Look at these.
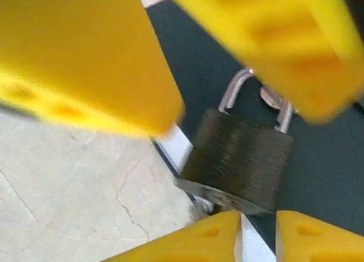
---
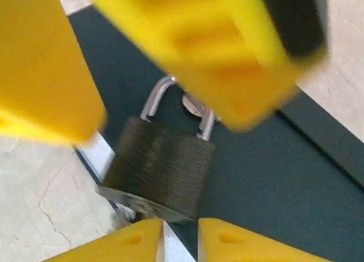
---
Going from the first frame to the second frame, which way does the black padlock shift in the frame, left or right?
left

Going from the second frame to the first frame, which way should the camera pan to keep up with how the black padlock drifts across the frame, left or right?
right

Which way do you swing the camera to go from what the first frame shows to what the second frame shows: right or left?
right

